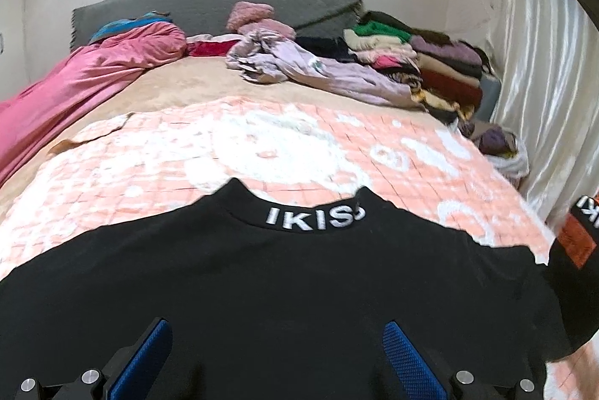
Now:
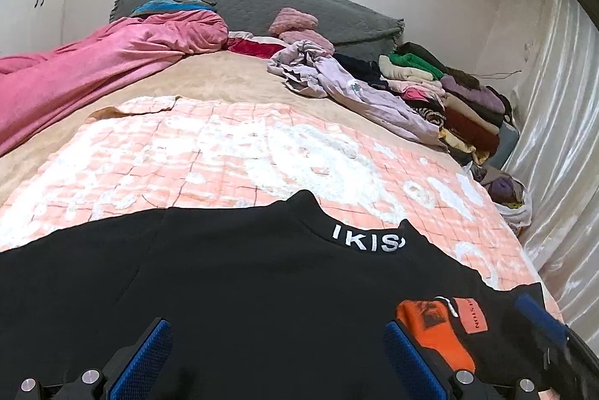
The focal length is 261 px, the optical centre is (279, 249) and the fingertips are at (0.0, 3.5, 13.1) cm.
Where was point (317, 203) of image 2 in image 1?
[248, 190]
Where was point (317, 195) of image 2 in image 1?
[261, 181]
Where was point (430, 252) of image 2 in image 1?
[400, 218]
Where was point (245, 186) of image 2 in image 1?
[180, 188]
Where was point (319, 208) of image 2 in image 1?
[251, 195]
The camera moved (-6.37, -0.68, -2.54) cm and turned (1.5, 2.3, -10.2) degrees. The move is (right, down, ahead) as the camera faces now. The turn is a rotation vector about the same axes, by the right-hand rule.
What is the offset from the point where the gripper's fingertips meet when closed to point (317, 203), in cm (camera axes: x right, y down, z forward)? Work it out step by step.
In image 1: (248, 190)
Lens distortion: small
Without the rotation = (248, 190) rotated by (-1.5, -2.3, 10.2) degrees = (248, 191)
Parallax in x = 248 - 317 = -69 px
Pixels from centre = 248 - 279 = -31 px
Depth = (focal length * move right - pixels from centre * move ahead) / parallax = (261 * (-6.37) - (-31) * (-2.54)) / (-69) = (-1662.57 - 78.74) / (-69) = -1741.31 / (-69) = 25.2 cm
Right of the camera = (x - centre x) * depth / focal length = (317 - 279) * 25.2 / 261 = 3.7 cm
Down from the camera = (y - centre y) * depth / focal length = (203 - 249) * 25.2 / 261 = -4.4 cm
From the fingertips = (right, down, depth) - fingertips = (3.7, -4.4, 25.2) - (0.0, 3.5, 13.1) = (3.7, -7.9, 12.1) cm
If I closed now, would that point be between the fingertips? no
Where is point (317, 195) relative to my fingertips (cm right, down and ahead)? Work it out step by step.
In image 1: (261, 181)
Lens distortion: small
Without the rotation = (261, 181) rotated by (-1.5, -2.3, 10.2) degrees = (262, 185)
Parallax in x = 262 - 317 = -55 px
Pixels from centre = 262 - 279 = -17 px
Depth = (focal length * move right - pixels from centre * move ahead) / parallax = (261 * (-6.37) - (-17) * (-2.54)) / (-55) = (-1662.57 - 43.18) / (-55) = -1705.75 / (-55) = 31.0 cm
Right of the camera: about 4.7 cm
Down from the camera: about -6.4 cm
From the fingertips = (right, down, depth) - fingertips = (4.7, -6.4, 31.0) - (0.0, 3.5, 13.1) = (4.7, -9.9, 17.9) cm
If I closed now, would that point be between the fingertips? no
